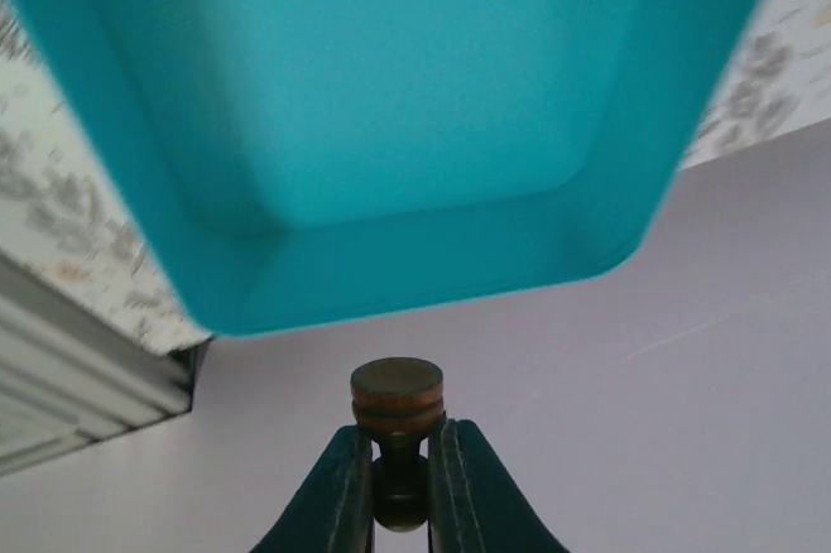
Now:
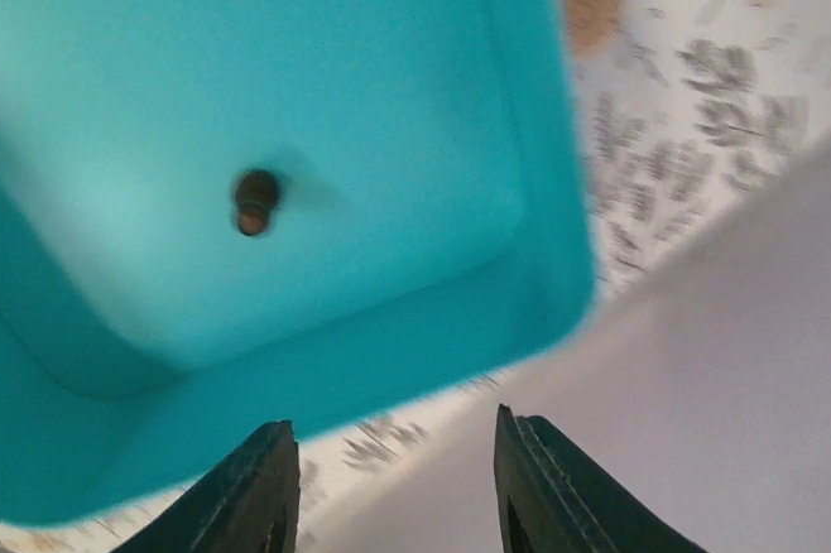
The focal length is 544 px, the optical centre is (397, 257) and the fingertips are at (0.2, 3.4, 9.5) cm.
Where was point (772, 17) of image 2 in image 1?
[822, 35]
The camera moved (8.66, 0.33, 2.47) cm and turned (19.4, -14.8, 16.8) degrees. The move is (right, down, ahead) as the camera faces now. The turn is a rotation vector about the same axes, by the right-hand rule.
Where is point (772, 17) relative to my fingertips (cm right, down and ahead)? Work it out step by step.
Match in image 1: (822, 35)
Lens distortion: small
Without the rotation = (822, 35) rotated by (-19.4, 14.8, -16.8) degrees = (952, 56)
Parallax in x = 952 - 772 = 180 px
Pixels from centre = 952 - 397 = 555 px
Depth = (focal length * move right - pixels from centre * move ahead) / parallax = (544 * 8.66 - 555 * 2.47) / 180 = (4711.04 - 1370.85) / 180 = 3340.19 / 180 = 18.6 cm
Right of the camera: about 13.0 cm
Down from the camera: about -8.3 cm
Offset = (right, down, depth) - fingertips = (13.0, -8.3, 18.6) - (0.2, 3.4, 9.5) = (12.8, -11.7, 9.1) cm
If I closed now, would that point be between the fingertips? no
